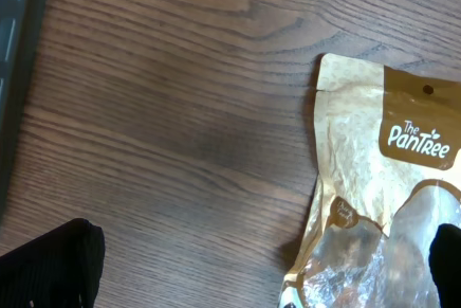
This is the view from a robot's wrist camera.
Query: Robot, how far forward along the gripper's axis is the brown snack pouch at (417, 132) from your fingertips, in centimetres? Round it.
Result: 13 centimetres
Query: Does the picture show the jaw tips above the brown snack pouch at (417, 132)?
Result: no
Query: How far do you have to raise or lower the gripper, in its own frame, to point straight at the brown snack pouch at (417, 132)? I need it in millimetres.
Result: 36 millimetres down
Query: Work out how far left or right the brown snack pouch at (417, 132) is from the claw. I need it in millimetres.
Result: 103 millimetres to the right
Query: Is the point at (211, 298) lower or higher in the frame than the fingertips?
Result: lower
